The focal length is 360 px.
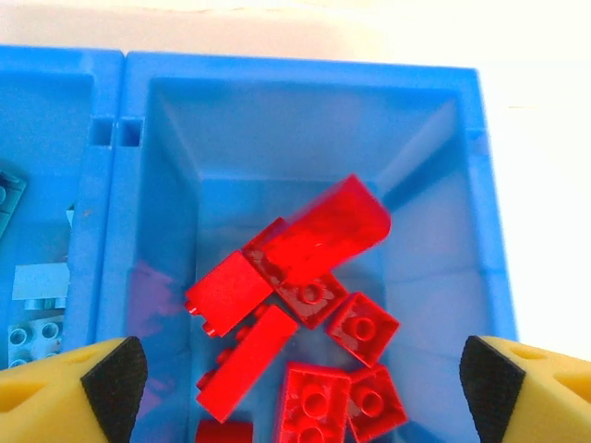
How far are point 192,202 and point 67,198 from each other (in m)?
0.088

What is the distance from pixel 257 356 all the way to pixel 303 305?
4.0cm

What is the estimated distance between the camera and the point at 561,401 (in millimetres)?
61

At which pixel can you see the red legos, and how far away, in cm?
[342,388], 19.1 cm

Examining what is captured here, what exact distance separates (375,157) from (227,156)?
8.5 centimetres

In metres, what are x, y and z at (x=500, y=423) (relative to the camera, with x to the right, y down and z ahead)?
(0.044, 0.044, 0.078)

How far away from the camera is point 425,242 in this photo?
0.189 meters

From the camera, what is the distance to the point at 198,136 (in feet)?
0.610

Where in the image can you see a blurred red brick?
[332,231]

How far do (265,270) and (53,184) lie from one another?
152 millimetres

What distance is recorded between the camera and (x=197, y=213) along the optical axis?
0.233m

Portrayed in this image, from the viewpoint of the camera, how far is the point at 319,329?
0.759ft

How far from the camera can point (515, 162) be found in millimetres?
281

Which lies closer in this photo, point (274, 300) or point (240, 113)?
point (240, 113)

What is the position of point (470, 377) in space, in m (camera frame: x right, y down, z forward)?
(0.044, 0.040, 0.091)

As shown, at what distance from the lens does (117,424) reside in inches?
3.26

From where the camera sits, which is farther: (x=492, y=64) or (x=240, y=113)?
(x=492, y=64)

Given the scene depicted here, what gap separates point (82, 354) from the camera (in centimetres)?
8.1

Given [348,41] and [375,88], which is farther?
[348,41]
